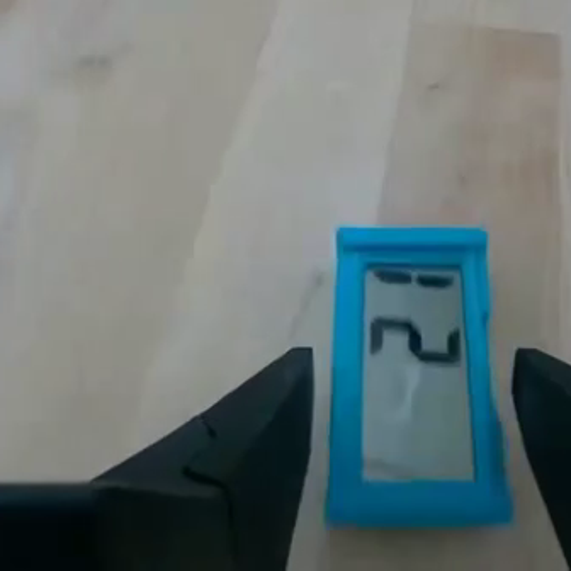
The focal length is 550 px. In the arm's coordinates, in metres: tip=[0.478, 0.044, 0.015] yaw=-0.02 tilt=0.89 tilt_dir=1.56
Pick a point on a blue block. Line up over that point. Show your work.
Blue block: at (420, 376)
Going straight down, the gripper lands at: (412, 367)
Error right in the image ≈ 0.001 m
Error up in the image ≈ -0.002 m
Image right, in the arm's axes = (cos(yaw), sin(yaw)) = (cos(-0.02), sin(-0.02)) = (1.000, -0.020)
Image up, in the arm's axes = (-sin(yaw), cos(yaw)) = (0.020, 1.000)
Move = error right × image right + error up × image up = 0.001 × (1.000, -0.020) + (-0.002) × (0.020, 1.000) = (0.001, -0.002) m
Goal = tip + move = (0.478, 0.044) + (0.001, -0.002) = (0.479, 0.042) m
Length of the move = √(0.001² + (-0.002)²) = 0.002 m
Lined up before moving (within 0.02 m)? 0.002 < 0.02, so yes
